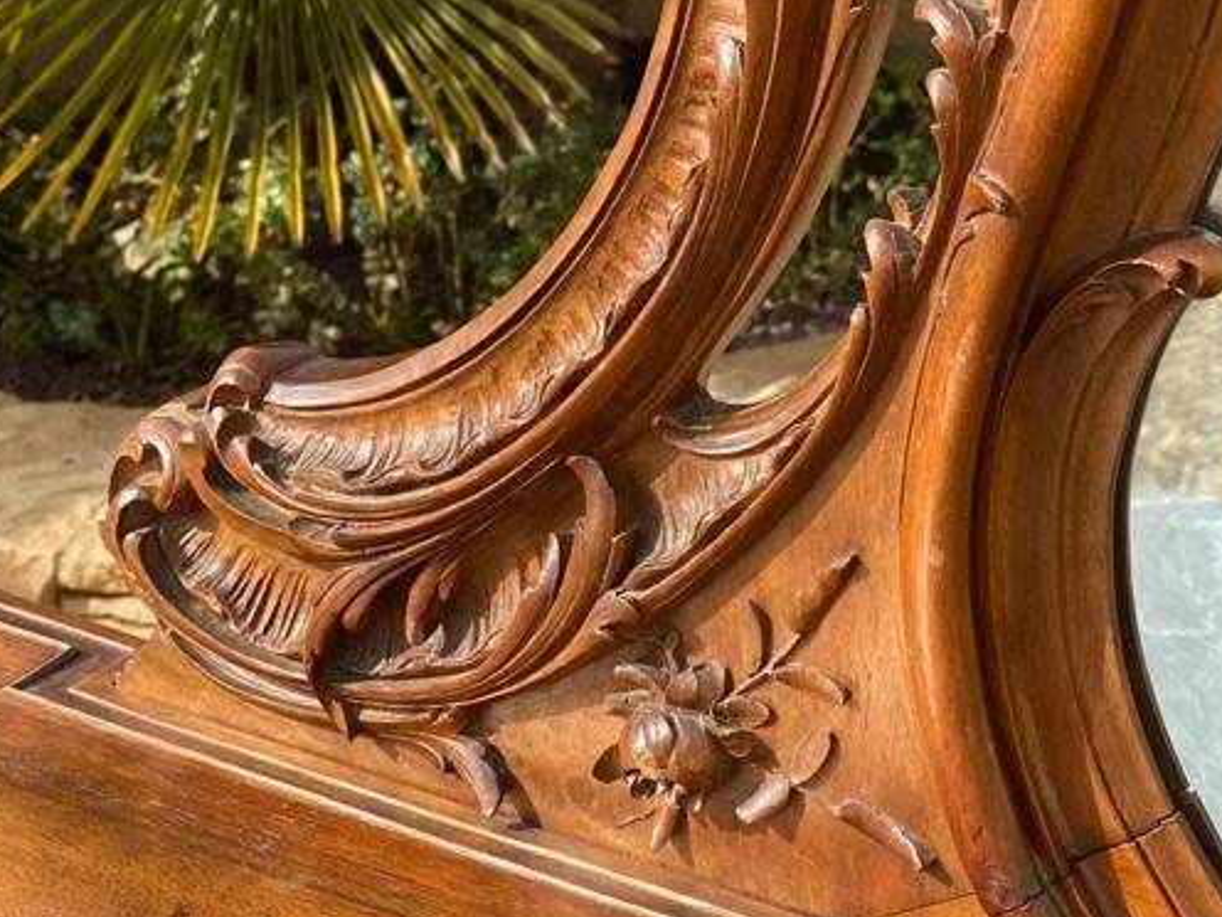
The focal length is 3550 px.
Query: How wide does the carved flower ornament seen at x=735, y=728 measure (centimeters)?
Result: About 7cm.
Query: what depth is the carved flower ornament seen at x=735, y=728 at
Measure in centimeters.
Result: I'd estimate 118cm.
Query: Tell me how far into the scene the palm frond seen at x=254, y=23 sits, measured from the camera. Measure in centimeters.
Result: 264cm.
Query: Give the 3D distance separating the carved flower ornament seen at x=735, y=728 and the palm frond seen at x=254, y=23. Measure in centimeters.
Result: Estimated: 153cm.
